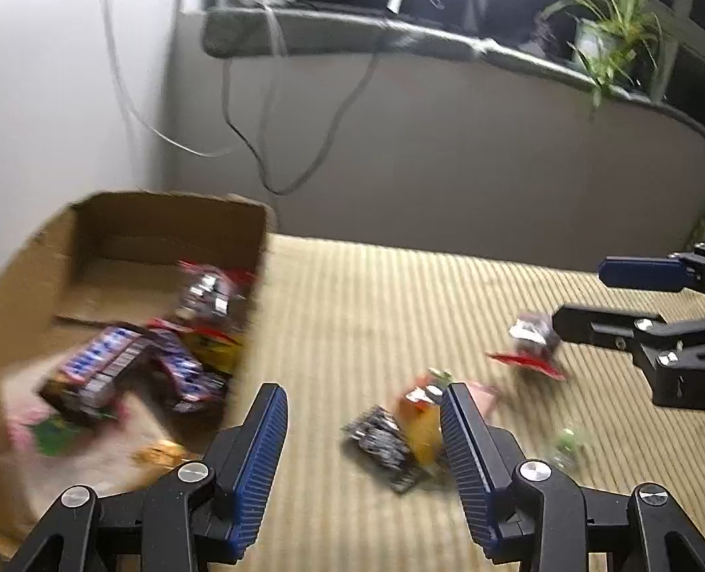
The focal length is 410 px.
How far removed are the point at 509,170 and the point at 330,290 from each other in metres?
0.507

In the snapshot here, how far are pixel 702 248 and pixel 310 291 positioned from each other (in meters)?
0.279

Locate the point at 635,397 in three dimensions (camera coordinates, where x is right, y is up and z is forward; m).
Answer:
(0.230, -0.092, 0.270)

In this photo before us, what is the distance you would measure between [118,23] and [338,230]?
0.506 meters

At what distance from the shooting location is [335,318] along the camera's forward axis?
0.300 m

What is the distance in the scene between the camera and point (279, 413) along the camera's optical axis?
11.1cm

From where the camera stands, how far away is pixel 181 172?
25.42 inches

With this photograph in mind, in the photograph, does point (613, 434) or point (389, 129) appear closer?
point (613, 434)

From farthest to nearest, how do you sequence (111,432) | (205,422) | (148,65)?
(148,65) > (205,422) > (111,432)

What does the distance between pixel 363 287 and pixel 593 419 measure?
0.681 feet

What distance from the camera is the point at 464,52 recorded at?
54.8cm

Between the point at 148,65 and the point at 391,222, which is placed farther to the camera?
the point at 391,222

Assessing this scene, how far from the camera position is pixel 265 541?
16.7 centimetres

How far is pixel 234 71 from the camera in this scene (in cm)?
54.8

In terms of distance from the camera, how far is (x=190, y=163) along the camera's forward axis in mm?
636

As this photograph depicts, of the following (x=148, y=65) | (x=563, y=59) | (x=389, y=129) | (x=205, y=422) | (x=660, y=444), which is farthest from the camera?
(x=563, y=59)

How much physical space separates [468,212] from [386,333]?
1.650 feet

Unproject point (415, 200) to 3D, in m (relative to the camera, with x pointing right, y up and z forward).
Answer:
(0.109, 0.151, 0.707)

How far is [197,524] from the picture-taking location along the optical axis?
65 mm

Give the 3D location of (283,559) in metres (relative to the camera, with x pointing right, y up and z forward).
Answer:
(-0.034, -0.129, 0.161)

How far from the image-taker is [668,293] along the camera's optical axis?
0.394 m

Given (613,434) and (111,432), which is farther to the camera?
(613,434)

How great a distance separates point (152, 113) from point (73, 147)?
21.1cm
